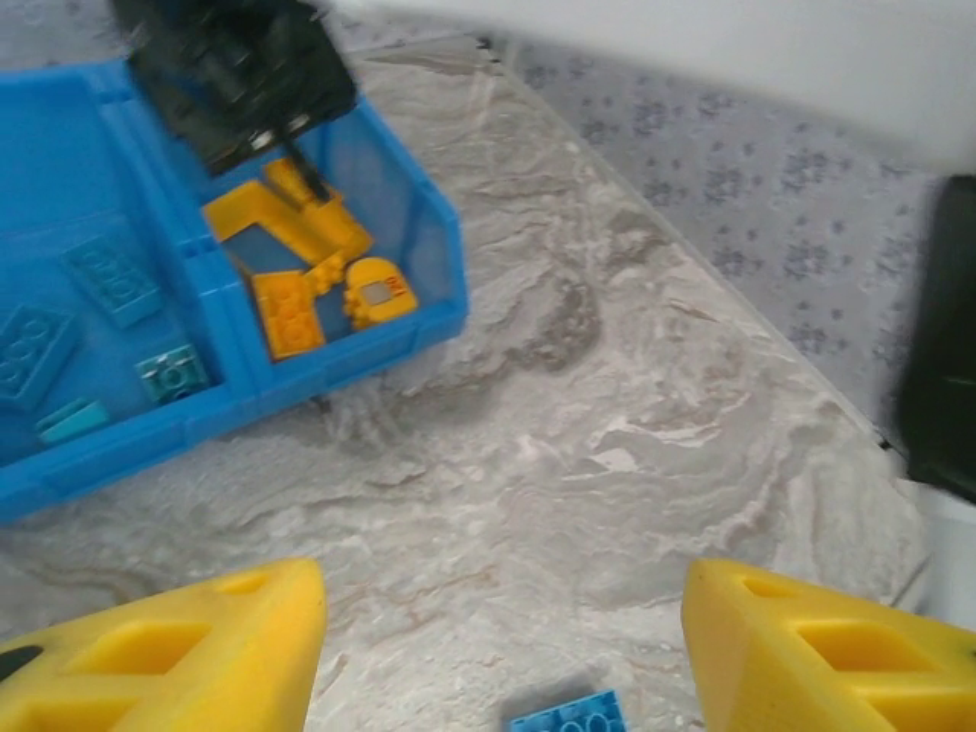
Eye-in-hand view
[request] Please find the distance between the blue brick at [38, 336] and the gripper's fingertips. I need it in cm. Leave out the unit.
[reply] 39.3
